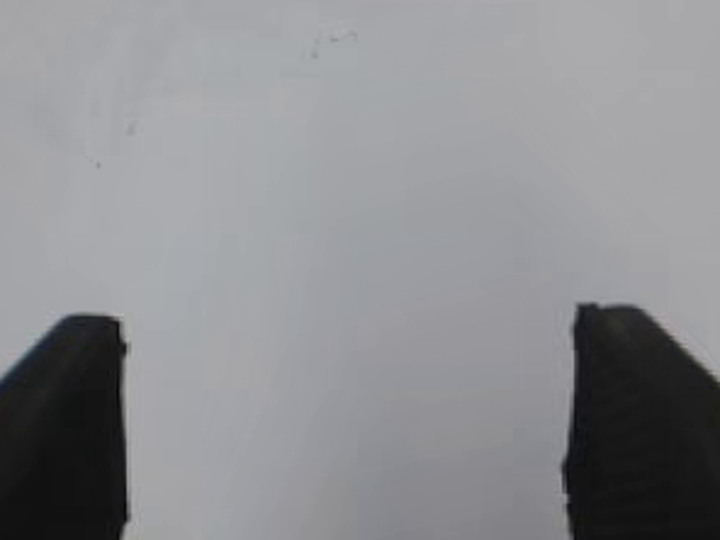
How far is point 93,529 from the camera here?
11.0cm

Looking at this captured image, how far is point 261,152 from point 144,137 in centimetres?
4.2

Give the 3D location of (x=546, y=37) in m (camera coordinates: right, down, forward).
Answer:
(0.071, -0.088, 0.446)

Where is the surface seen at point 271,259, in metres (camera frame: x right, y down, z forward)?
(-0.029, -0.004, 0.394)

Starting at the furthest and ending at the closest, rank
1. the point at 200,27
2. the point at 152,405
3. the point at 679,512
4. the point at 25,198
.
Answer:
the point at 200,27, the point at 25,198, the point at 152,405, the point at 679,512

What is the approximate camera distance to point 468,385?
0.372 metres

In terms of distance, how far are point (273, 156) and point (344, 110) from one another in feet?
0.106

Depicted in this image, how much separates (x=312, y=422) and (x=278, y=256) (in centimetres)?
5.9

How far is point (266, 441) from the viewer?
362 mm

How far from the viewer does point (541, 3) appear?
0.456m

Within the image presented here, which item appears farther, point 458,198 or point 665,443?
point 458,198

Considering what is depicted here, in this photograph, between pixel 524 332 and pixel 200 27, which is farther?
pixel 200 27

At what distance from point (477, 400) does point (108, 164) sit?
15.1 centimetres

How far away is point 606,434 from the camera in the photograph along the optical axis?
109 mm

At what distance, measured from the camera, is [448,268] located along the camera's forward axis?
39.4 centimetres

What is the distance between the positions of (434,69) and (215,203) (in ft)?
0.322

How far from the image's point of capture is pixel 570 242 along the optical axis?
1.310 feet

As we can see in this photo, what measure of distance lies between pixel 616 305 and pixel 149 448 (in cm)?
15.3

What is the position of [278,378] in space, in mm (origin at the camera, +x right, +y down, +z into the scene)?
(-25, 33, 372)

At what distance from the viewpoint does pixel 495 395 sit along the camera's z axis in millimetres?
371

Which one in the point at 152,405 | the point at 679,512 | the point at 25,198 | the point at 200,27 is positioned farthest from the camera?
the point at 200,27

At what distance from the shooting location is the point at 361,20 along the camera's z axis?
0.449m

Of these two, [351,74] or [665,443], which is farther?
[351,74]
